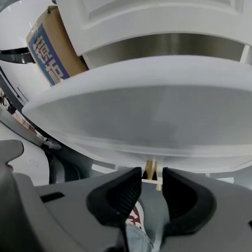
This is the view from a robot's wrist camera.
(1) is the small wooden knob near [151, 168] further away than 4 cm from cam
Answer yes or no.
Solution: Yes.
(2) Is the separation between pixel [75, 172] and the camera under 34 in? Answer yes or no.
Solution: Yes.
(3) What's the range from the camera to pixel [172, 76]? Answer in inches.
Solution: 1.4 in.
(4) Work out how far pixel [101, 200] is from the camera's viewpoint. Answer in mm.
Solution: 52 mm.
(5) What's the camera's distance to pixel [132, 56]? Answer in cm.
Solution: 16.5 cm.
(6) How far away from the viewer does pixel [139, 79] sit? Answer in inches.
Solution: 1.7 in.
